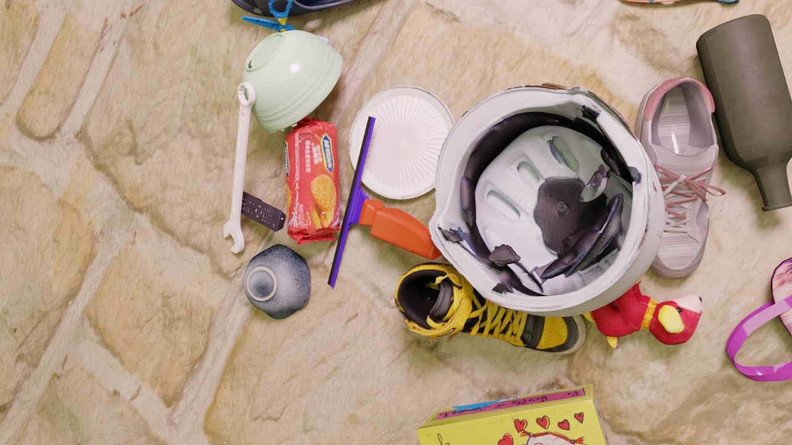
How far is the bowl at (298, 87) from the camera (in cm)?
76.8
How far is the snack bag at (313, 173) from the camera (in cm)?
79.5
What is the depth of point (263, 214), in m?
0.816
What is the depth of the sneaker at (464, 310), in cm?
69.3
